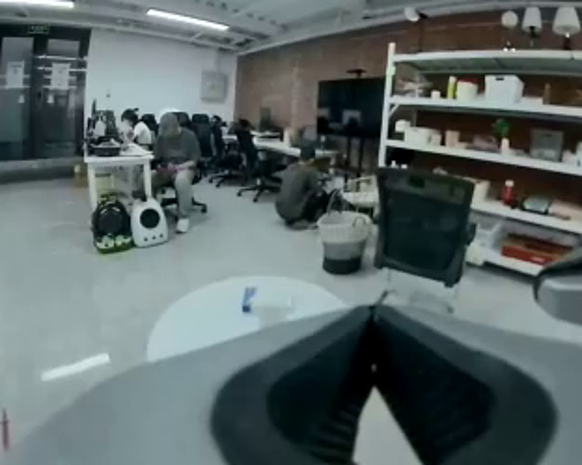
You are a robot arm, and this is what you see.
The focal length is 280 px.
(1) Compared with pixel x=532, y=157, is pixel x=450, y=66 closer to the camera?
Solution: no
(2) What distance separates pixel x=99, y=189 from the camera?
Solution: 3.56 m
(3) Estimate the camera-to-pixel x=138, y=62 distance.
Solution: 4.39 m
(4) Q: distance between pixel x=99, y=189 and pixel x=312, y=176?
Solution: 2.87 m
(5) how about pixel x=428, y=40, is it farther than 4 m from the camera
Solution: no
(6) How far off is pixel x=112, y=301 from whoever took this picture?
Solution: 1.73 m
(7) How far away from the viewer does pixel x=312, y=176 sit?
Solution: 2.79 m
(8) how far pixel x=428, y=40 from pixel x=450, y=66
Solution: 0.63 m
